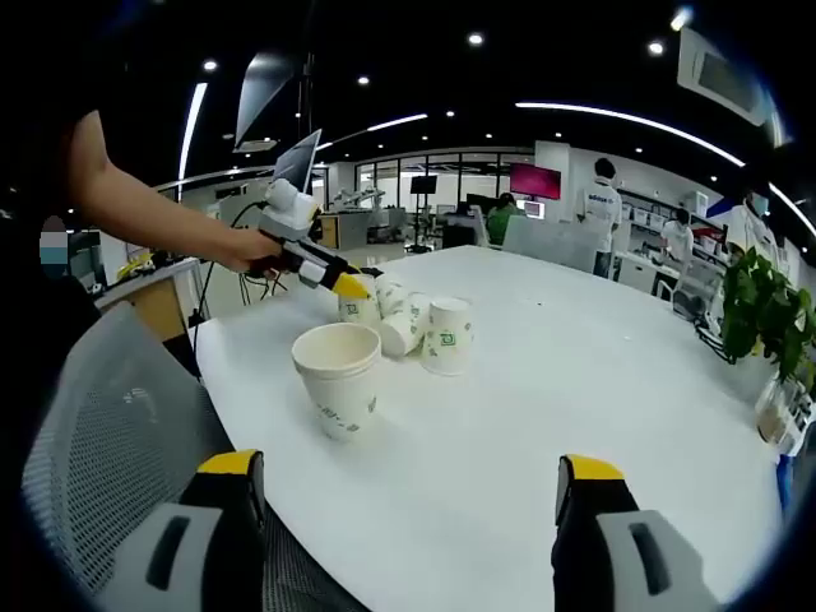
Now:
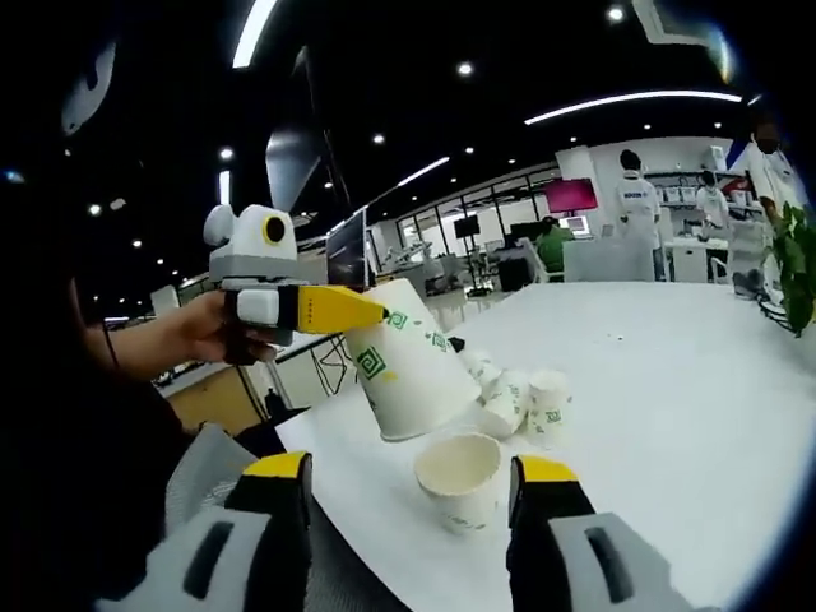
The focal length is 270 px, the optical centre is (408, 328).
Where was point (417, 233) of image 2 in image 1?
[373, 181]
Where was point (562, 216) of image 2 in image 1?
[522, 198]
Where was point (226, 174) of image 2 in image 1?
[203, 85]
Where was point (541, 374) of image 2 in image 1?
[445, 299]
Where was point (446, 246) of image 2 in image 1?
[398, 199]
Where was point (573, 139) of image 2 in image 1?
[558, 135]
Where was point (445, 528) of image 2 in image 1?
[321, 429]
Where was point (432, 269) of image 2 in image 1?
[379, 218]
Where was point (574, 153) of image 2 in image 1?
[554, 147]
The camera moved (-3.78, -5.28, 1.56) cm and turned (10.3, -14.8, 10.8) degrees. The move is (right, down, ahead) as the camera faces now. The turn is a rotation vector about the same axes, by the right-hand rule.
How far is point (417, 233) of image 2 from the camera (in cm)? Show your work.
Match in image 1: (373, 181)
Lens distortion: too large to triangulate
Depth by eye: about 553.8 cm
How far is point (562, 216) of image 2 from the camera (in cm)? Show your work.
Match in image 1: (522, 198)
Lens distortion: too large to triangulate
Depth by eye: about 256.4 cm
